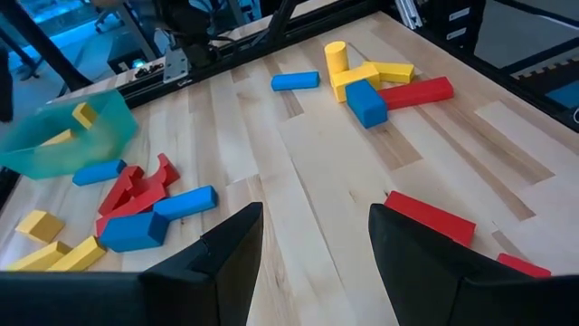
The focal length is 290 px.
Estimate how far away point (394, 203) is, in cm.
27.5
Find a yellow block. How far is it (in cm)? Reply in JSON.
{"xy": [41, 259], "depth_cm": 32.6}
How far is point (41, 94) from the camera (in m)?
2.969
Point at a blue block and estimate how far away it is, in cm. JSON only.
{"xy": [366, 103], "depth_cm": 35.3}
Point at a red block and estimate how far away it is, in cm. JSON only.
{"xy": [457, 227], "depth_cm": 24.3}
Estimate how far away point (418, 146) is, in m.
0.329
